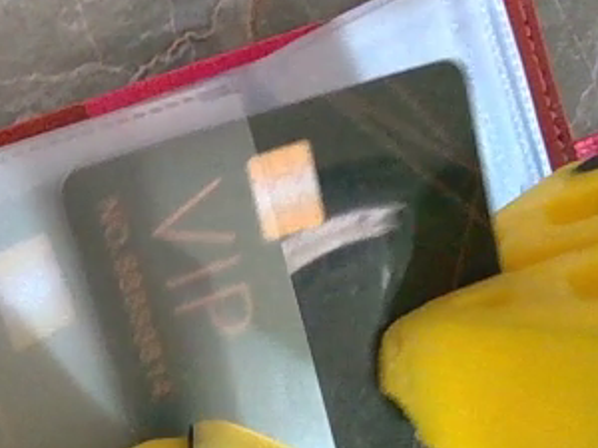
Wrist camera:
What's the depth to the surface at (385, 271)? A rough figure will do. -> Around 4 in
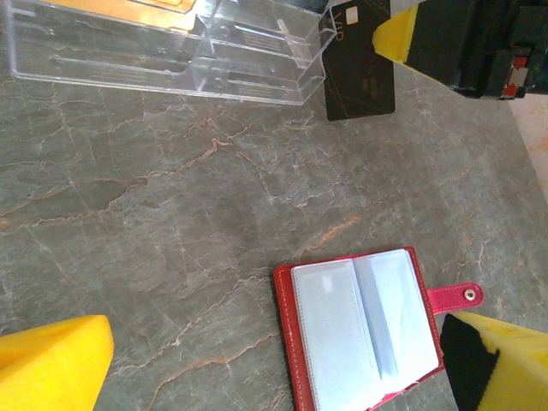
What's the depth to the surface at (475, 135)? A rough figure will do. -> Around 20 in
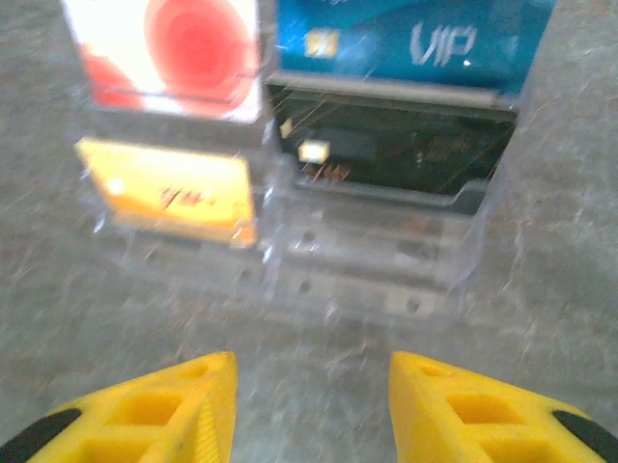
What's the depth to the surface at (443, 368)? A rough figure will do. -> Around 3 in
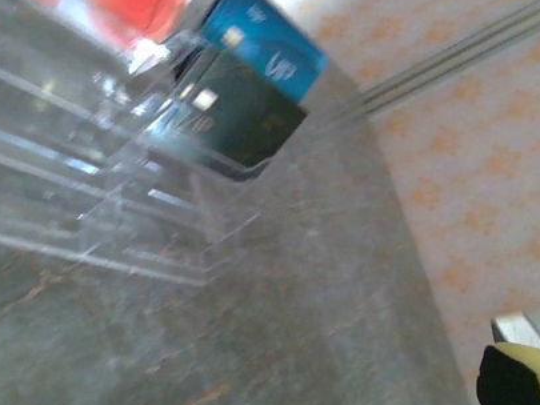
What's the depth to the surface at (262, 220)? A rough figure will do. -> Around 17 in
